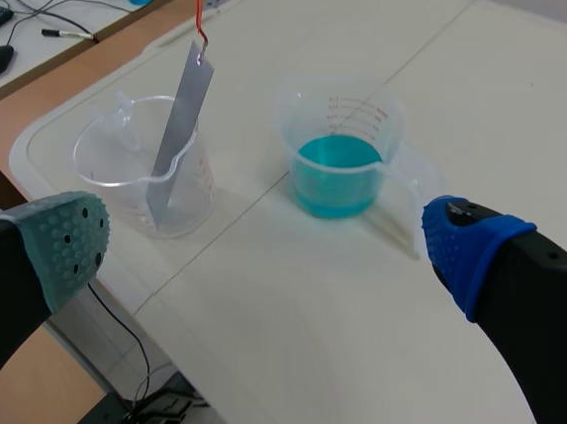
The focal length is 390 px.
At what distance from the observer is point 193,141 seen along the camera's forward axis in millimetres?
266

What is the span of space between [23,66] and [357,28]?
0.752 meters

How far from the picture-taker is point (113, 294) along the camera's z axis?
0.311 metres

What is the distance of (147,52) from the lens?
1.547ft

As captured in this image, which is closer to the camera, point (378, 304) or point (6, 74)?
point (378, 304)

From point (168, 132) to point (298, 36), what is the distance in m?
0.250

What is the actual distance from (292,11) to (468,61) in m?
0.230

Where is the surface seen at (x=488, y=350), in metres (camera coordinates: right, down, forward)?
(0.139, 0.094, 0.256)

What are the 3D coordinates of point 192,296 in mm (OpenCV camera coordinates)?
(-69, 65, 302)

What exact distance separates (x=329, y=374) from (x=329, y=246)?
0.096m

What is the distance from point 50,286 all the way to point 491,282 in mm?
102

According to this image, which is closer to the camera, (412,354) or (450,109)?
(412,354)

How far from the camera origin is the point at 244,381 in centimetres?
26.5

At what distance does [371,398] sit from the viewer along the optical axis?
250 mm

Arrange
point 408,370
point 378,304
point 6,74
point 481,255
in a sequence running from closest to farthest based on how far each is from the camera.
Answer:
point 481,255 < point 408,370 < point 378,304 < point 6,74

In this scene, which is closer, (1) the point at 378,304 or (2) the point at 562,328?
(2) the point at 562,328

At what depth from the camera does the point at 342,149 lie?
1.107 ft

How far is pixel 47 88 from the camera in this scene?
803mm

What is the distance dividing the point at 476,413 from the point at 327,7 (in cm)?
47.1

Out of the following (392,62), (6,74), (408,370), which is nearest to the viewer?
(408,370)

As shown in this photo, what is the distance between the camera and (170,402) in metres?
0.504

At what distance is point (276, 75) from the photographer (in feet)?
1.408

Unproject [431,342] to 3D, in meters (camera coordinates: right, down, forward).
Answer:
(0.102, 0.090, 0.264)
